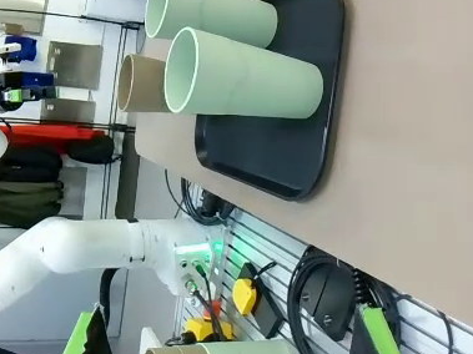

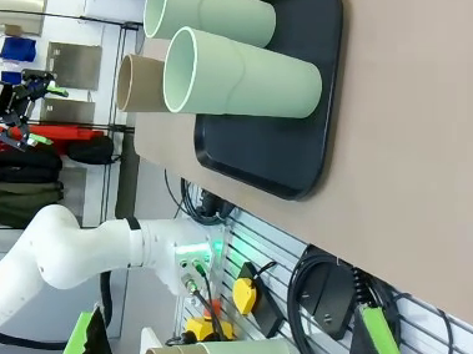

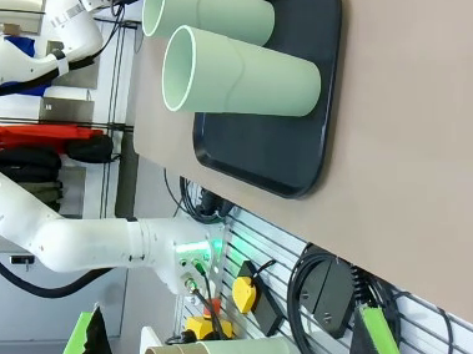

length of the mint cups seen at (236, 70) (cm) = 17.5
